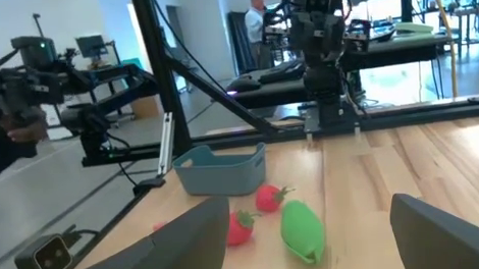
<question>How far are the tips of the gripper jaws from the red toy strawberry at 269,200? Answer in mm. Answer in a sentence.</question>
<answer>The distance from the fingertips to the red toy strawberry at 269,200 is 385mm.</answer>
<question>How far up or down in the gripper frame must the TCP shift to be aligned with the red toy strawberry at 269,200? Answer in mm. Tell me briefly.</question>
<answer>It's 188mm down.</answer>
